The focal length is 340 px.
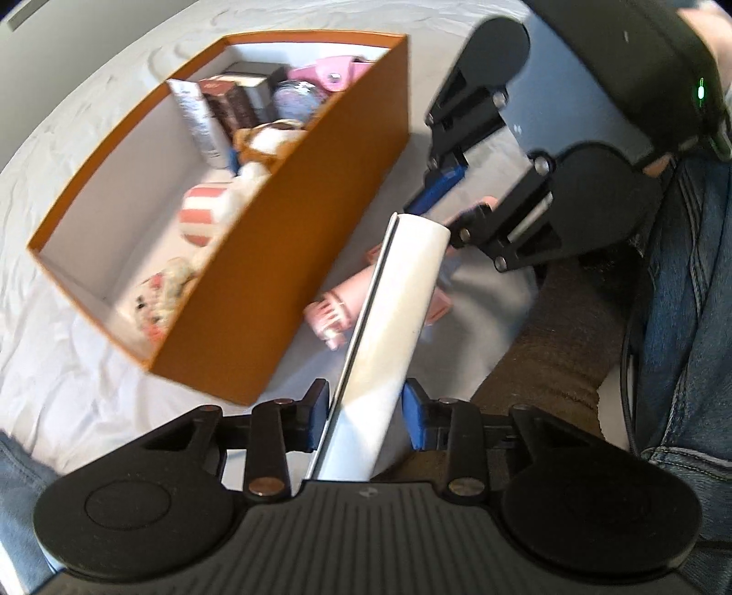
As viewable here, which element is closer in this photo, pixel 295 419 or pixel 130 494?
pixel 130 494

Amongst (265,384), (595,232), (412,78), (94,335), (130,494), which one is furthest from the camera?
(412,78)

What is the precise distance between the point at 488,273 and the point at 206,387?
0.709 feet

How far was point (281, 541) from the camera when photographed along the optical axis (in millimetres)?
43

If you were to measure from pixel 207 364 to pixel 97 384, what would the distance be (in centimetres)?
20.0

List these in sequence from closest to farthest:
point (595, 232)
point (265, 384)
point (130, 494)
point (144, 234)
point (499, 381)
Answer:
point (130, 494) < point (595, 232) < point (499, 381) < point (265, 384) < point (144, 234)

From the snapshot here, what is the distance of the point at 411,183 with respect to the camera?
294mm

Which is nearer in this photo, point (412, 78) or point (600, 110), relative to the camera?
point (600, 110)

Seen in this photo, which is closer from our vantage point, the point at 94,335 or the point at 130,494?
the point at 130,494

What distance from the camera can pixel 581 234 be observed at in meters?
0.084

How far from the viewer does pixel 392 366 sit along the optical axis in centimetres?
12.2

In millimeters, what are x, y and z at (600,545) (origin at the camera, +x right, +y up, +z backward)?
(39, -41, -35)

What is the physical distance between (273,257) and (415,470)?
0.153m

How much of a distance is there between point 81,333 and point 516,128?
1.334 feet

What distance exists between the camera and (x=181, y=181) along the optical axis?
1.058 ft

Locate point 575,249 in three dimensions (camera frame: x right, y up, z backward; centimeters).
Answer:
(6.4, 1.6, -8.8)

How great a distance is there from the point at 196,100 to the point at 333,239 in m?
0.193

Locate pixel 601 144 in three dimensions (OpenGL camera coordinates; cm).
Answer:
(6.0, 4.1, -6.4)

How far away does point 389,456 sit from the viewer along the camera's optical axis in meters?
0.203

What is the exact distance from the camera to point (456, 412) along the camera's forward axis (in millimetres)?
90

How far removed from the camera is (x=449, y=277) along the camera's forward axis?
0.836ft

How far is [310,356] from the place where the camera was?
0.792ft

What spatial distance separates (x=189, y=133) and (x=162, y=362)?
291 mm
